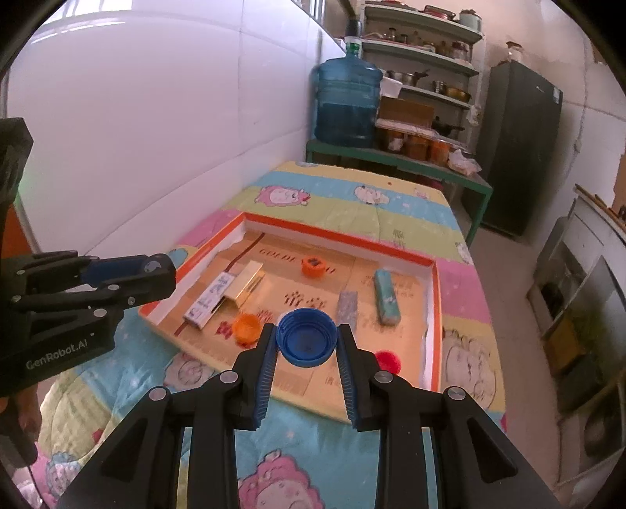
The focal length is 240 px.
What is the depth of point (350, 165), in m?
1.063
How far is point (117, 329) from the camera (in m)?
0.218
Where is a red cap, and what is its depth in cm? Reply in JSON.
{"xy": [388, 360], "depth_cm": 21.2}
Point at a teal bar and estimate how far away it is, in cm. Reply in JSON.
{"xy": [387, 297], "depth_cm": 27.1}
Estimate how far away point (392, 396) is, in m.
0.067
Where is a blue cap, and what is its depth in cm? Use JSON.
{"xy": [306, 336], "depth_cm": 12.3}
